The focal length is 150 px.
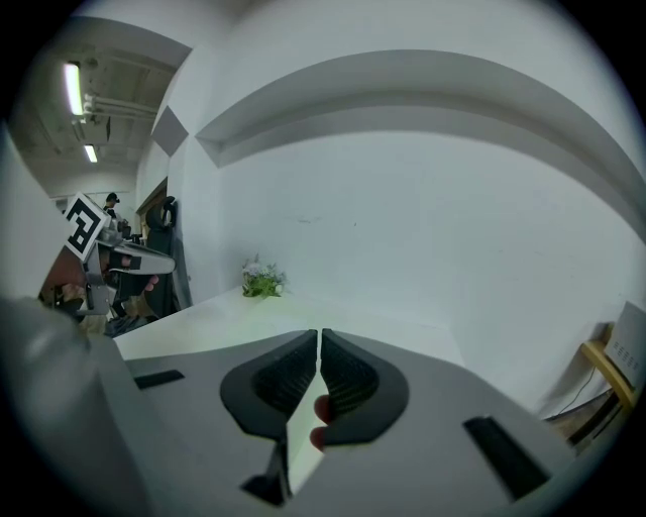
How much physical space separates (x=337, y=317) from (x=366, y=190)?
386 millimetres

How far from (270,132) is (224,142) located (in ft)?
1.181

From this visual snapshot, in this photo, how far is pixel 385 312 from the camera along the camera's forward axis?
17.34 inches

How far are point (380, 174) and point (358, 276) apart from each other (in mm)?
303

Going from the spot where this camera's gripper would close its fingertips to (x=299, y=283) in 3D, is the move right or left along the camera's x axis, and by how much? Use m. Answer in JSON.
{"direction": "left", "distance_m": 0.083}

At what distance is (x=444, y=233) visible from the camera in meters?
0.337

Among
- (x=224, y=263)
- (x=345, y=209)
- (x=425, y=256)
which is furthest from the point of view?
(x=224, y=263)

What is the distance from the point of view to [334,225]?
46.3 cm

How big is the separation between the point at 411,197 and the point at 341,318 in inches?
15.70

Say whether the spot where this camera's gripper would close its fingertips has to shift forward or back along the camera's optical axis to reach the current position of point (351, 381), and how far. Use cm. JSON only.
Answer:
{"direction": "back", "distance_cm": 3.2}

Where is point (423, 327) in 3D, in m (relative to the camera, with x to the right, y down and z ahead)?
(0.302, 0.220, 0.387)

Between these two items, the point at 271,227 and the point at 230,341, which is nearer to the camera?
the point at 230,341

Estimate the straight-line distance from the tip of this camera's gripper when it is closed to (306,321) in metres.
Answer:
0.346

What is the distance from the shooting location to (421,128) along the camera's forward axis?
30.5 cm

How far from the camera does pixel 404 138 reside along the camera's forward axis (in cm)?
33.2

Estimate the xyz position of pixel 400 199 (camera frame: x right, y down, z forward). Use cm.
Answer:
(20.6, -14.9, 37.2)

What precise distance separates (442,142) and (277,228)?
1.959 ft

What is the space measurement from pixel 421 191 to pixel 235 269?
0.836 m

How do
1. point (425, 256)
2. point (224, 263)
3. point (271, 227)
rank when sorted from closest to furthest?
point (425, 256) < point (271, 227) < point (224, 263)

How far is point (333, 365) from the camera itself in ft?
0.299

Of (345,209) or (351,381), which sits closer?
(351,381)

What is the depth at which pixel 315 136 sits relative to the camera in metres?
0.434

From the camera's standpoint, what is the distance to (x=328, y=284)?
0.505 meters

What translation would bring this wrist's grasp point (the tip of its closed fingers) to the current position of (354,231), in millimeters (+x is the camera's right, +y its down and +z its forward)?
(99, -121, 334)

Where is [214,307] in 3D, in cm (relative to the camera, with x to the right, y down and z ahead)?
(-37.4, 18.1, 44.3)

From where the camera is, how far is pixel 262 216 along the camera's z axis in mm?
579

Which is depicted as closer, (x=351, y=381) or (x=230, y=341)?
(x=351, y=381)
